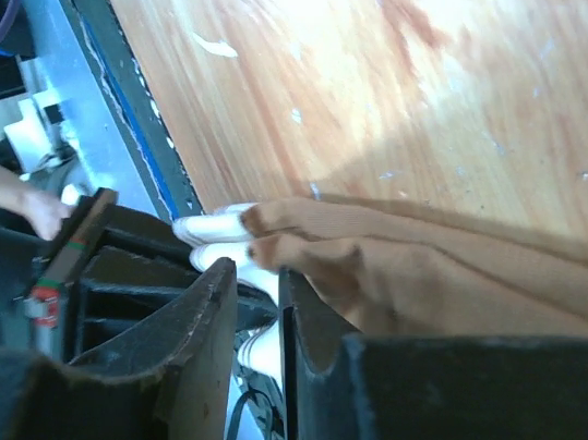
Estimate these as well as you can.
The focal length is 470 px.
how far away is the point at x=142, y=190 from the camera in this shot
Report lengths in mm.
The depth is 412 millimetres.
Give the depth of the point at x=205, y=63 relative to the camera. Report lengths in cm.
The point at x=205, y=63 sits about 19.3 centimetres away.
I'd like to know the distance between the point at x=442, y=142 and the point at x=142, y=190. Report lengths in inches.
The distance is about 13.8 inches.
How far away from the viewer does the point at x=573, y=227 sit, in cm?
Approximately 8.5 centimetres.
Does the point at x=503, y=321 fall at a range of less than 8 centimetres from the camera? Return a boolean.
False
